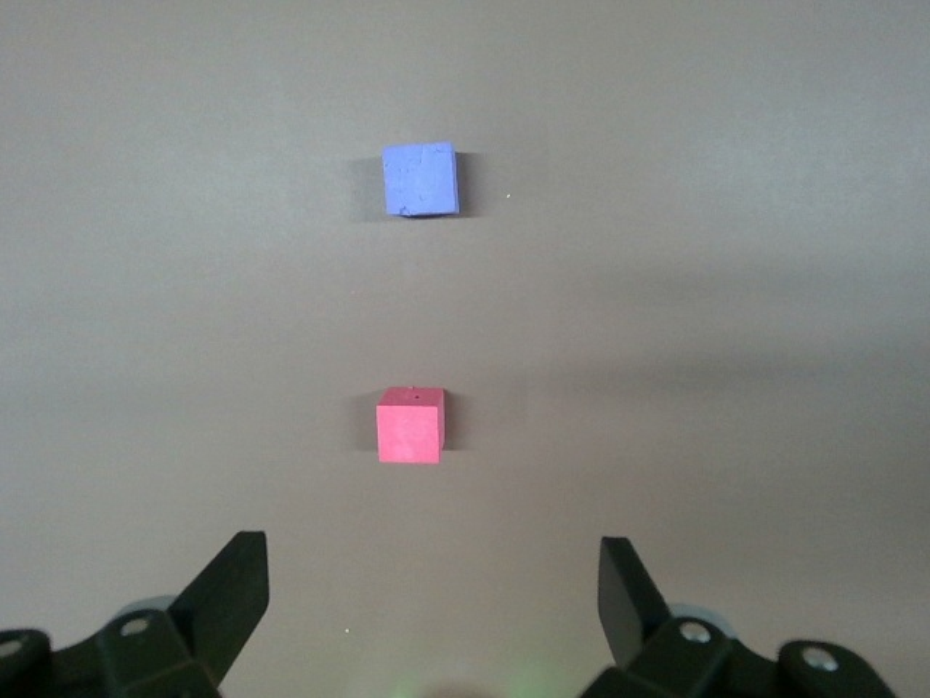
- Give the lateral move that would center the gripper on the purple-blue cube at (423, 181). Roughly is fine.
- Left 30mm.
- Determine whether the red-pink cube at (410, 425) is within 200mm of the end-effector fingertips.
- Nope.
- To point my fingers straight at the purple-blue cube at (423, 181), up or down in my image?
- Up.
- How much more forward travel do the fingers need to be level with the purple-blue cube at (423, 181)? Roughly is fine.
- 344mm.
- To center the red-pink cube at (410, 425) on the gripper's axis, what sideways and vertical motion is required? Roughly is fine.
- Left 47mm, down 39mm.
